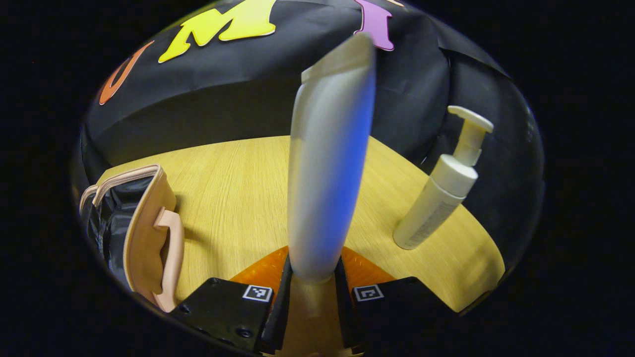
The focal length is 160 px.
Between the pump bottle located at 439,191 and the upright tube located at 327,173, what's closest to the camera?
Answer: the upright tube
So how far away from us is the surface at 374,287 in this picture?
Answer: Somewhere near 6.3cm.
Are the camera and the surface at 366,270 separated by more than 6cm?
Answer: yes
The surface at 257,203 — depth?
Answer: The camera is 20.0cm from the surface at 257,203.
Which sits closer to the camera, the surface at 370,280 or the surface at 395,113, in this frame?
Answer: The closer one is the surface at 370,280.
